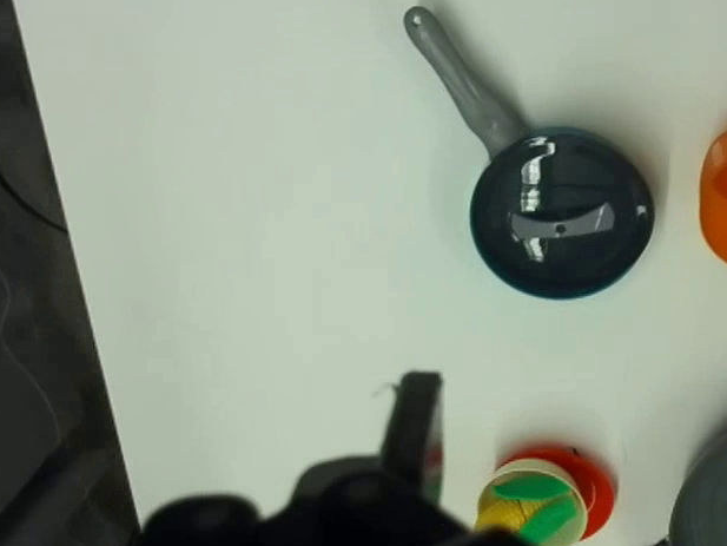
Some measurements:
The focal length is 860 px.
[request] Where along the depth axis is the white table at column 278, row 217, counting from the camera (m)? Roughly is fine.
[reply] Somewhere near 0.61 meters.
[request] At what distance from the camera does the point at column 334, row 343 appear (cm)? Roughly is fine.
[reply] Somewhere near 65 centimeters.
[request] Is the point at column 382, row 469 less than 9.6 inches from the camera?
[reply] Yes
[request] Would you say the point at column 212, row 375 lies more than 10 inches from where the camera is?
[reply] Yes
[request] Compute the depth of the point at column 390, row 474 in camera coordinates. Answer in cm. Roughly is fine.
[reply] The depth is 12 centimeters.
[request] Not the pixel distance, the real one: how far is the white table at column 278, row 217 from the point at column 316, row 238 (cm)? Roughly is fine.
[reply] It's about 3 centimeters.
